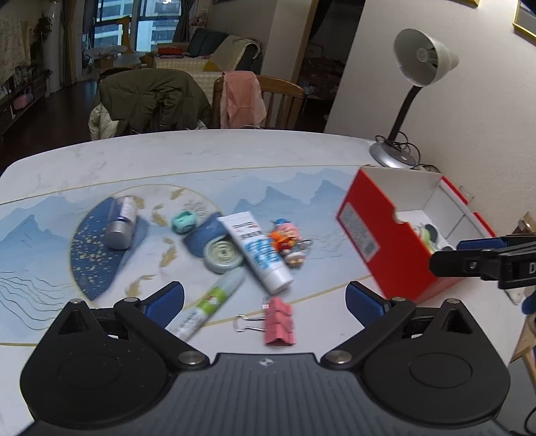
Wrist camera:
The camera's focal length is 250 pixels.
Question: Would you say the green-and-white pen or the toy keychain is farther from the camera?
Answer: The toy keychain

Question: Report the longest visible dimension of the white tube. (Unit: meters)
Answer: 0.121 m

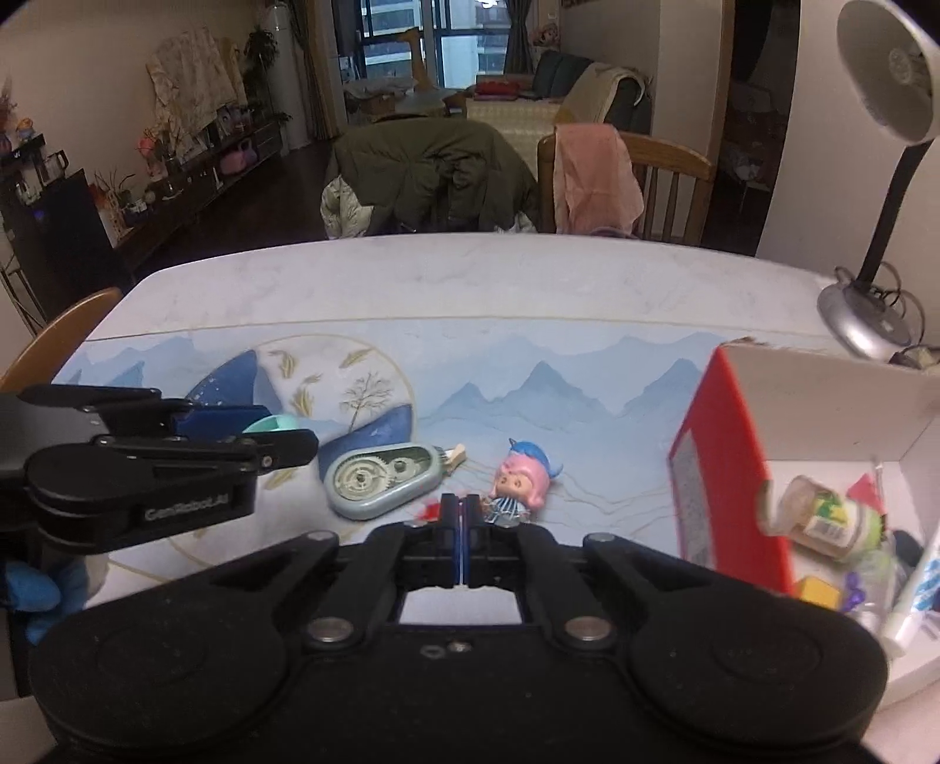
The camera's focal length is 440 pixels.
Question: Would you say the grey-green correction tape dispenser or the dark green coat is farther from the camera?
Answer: The dark green coat

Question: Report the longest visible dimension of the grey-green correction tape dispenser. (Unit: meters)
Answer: 0.084 m

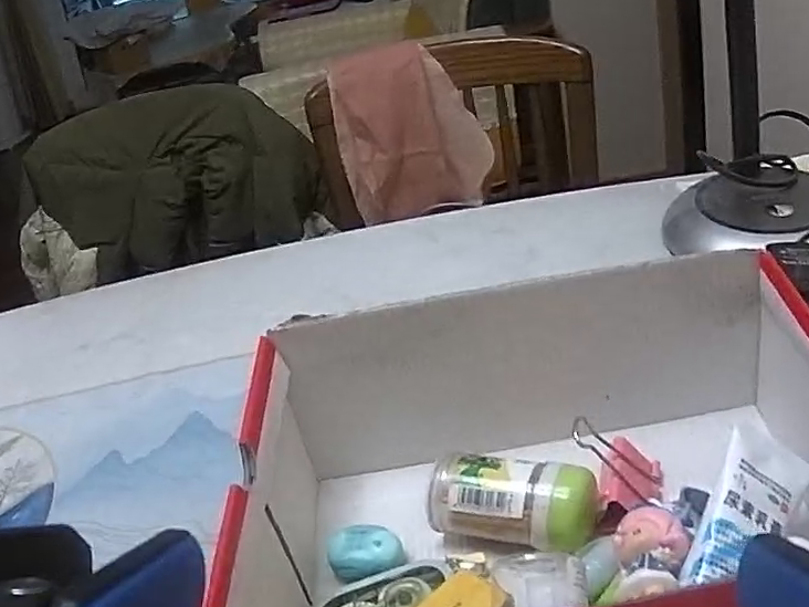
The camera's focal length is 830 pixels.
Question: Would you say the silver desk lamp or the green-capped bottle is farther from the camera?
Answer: The silver desk lamp

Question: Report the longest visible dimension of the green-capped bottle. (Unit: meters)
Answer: 0.086 m

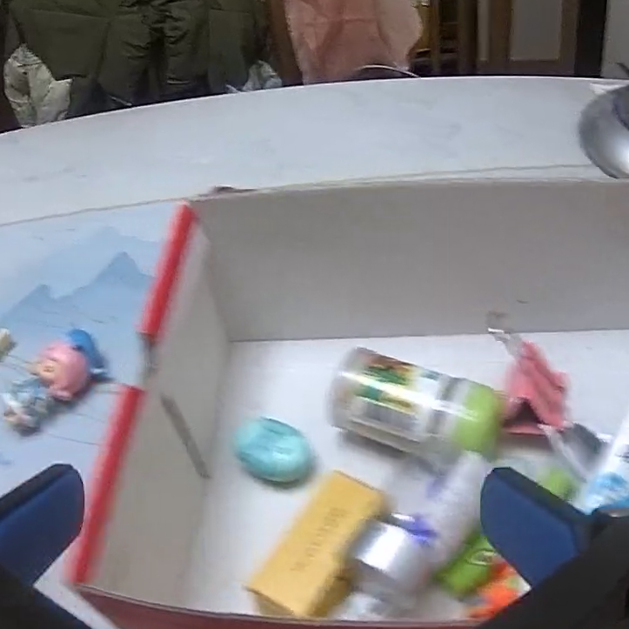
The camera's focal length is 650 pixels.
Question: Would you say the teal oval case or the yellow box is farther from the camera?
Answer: The teal oval case

